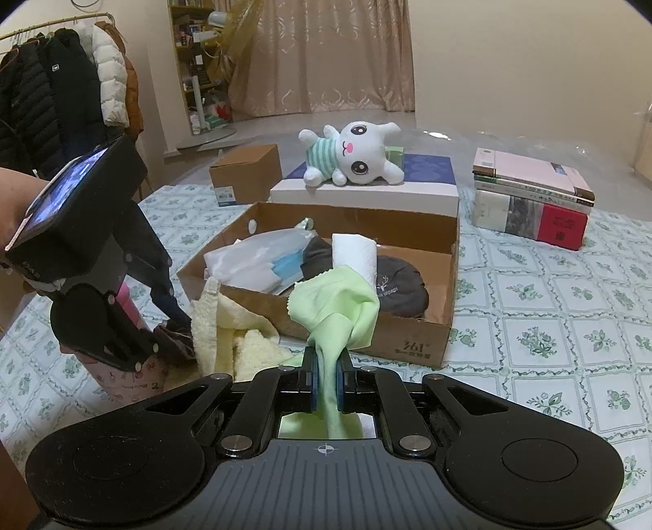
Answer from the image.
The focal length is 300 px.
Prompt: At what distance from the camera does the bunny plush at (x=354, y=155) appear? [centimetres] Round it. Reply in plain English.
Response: Relative to the camera, the bunny plush at (x=354, y=155) sits at a depth of 50 cm.

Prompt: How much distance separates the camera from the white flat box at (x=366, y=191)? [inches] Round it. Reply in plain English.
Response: The white flat box at (x=366, y=191) sits 20 in from the camera.

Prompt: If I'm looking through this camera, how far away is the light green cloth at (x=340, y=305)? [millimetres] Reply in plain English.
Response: The camera sees the light green cloth at (x=340, y=305) at a depth of 147 mm.

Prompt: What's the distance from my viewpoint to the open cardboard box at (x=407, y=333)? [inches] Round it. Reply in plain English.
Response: The z-distance from the camera to the open cardboard box at (x=407, y=333) is 11 in.

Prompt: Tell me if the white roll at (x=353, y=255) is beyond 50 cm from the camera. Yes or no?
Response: No.

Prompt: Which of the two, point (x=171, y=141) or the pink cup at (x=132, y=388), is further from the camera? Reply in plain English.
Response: Between point (x=171, y=141) and the pink cup at (x=132, y=388), the one lying at greater depth is point (x=171, y=141).

